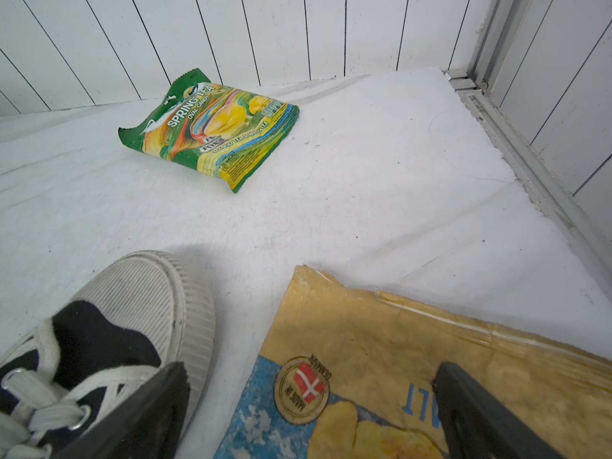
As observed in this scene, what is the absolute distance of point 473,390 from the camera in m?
0.077

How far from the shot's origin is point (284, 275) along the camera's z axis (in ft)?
0.629

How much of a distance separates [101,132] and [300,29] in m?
0.289

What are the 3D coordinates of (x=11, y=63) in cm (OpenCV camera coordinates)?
(-42.3, -22.3, 37.9)

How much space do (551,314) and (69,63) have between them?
605mm

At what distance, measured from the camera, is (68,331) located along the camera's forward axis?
141mm

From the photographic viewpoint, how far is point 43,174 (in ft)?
0.979

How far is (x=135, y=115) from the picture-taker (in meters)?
0.362

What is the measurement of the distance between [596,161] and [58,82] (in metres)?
0.682

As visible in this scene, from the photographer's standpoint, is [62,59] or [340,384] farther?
[62,59]

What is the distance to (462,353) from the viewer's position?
0.132 m

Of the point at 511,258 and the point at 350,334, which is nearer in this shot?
the point at 350,334

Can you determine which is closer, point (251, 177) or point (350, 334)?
point (350, 334)

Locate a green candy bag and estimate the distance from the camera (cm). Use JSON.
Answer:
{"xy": [212, 132], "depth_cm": 27.2}

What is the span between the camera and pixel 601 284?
163mm

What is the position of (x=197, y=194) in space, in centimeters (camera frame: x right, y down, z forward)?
(-10.6, -3.2, 25.4)

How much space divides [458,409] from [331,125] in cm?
27.3

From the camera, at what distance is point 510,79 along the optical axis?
1.073 feet
